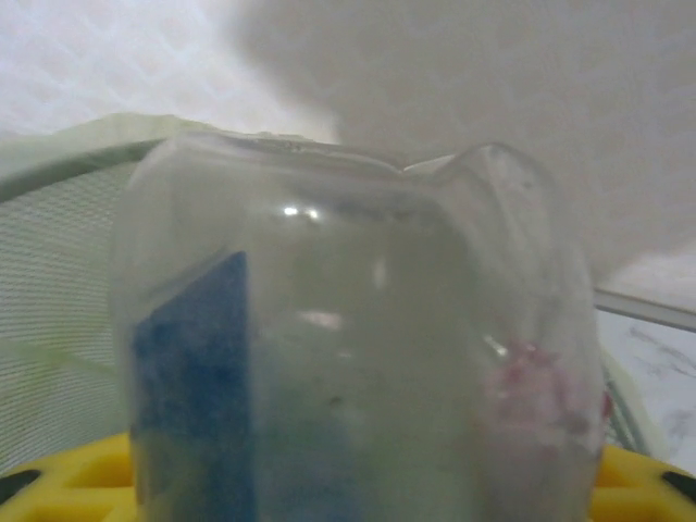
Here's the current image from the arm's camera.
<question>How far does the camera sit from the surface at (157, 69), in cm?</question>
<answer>Depth: 38.2 cm.</answer>
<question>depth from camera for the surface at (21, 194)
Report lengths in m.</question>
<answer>0.147 m, roughly.</answer>
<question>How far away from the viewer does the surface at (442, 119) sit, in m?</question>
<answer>Depth: 0.375 m.</answer>
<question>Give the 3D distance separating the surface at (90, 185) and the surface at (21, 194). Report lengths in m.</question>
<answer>Roughly 0.022 m.</answer>
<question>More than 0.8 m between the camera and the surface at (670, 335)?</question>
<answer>No.</answer>
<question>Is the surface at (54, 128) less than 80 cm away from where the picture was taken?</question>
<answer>Yes.</answer>
